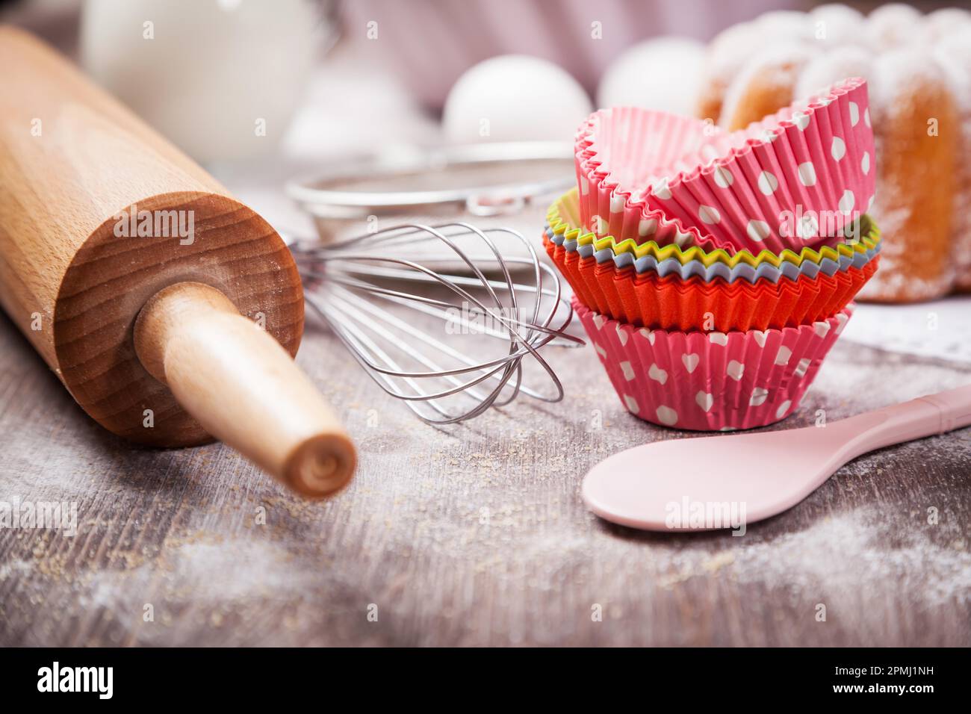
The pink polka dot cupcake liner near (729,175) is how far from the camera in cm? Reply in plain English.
The pink polka dot cupcake liner near (729,175) appears at a camera distance of 28.8 cm.

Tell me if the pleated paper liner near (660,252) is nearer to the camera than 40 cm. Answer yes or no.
yes

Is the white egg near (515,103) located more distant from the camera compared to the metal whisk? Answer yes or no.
yes

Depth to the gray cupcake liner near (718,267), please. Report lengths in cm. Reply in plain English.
The gray cupcake liner near (718,267) appears at a camera distance of 29.3 cm.

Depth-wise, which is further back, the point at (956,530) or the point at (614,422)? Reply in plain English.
In this photo, of the point at (956,530) and the point at (614,422), the more distant one is the point at (614,422).

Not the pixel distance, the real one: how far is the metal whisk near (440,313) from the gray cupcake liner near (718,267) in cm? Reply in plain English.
The distance of the metal whisk near (440,313) from the gray cupcake liner near (718,267) is about 12.0 cm.

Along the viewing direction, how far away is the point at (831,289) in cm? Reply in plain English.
Relative to the camera, the point at (831,289) sits at a depth of 30.1 cm.

